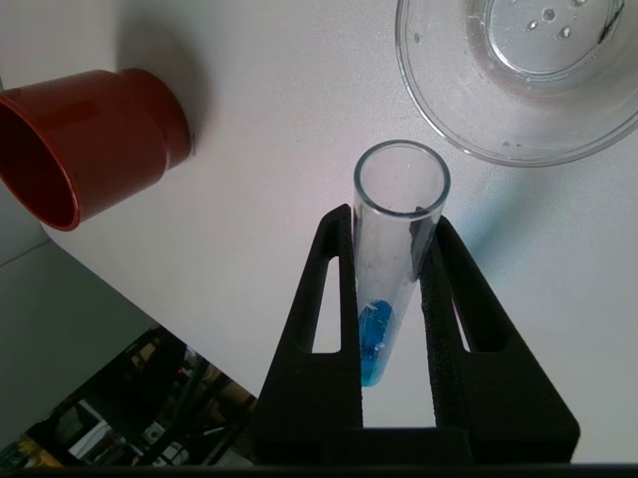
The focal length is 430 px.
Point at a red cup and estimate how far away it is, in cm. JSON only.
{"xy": [83, 133], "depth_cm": 22.9}
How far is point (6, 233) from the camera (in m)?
0.48
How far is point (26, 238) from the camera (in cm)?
50.6
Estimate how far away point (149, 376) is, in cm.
177.3
